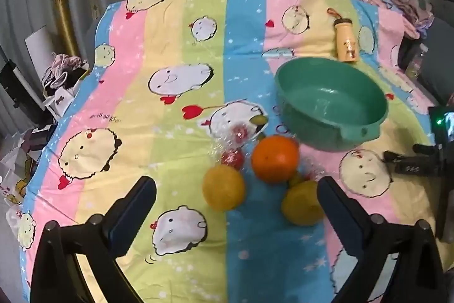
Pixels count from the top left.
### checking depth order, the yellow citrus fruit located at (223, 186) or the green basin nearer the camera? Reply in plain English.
The yellow citrus fruit is nearer the lens.

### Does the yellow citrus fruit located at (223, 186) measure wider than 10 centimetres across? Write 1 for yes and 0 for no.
0

